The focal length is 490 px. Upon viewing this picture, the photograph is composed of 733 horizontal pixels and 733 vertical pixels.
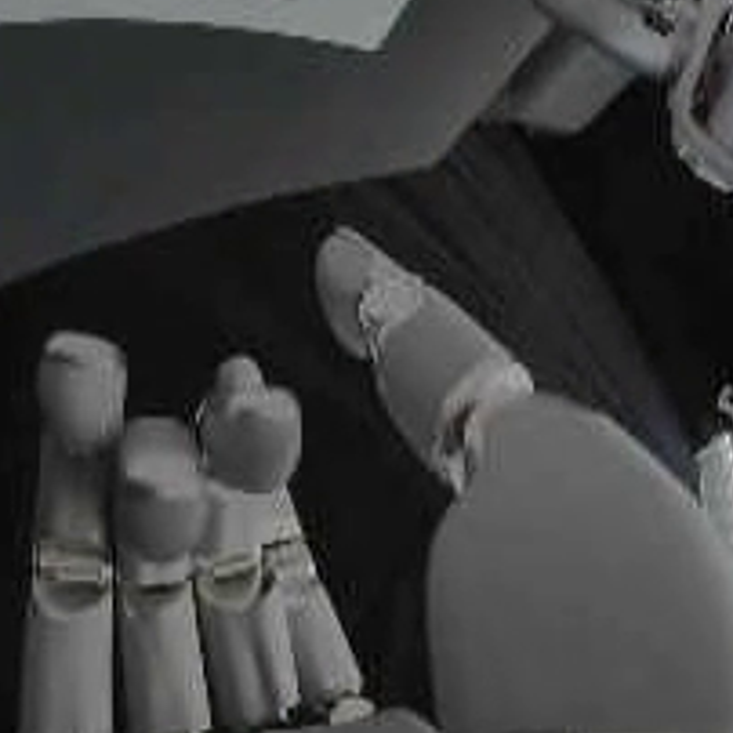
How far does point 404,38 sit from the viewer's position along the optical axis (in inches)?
16.59

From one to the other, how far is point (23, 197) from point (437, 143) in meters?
0.659

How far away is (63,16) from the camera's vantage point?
0.538 ft

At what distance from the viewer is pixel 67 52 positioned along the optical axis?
0.184m

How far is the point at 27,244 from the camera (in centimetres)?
24.9

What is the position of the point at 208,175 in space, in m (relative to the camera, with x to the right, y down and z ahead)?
(-0.123, -0.121, 0.365)

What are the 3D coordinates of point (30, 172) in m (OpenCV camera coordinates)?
(-0.174, -0.085, 0.215)

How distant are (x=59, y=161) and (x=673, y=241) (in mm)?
4425

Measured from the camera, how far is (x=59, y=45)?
6.97 inches

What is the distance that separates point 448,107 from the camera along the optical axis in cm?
67.0

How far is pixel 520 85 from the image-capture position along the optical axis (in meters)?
1.070

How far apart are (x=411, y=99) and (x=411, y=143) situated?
0.418 feet

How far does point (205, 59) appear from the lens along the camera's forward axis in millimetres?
262

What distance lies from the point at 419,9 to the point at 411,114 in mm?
203

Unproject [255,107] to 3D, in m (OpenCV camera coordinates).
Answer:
(-0.081, -0.154, 0.340)

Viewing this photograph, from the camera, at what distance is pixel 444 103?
2.114 ft
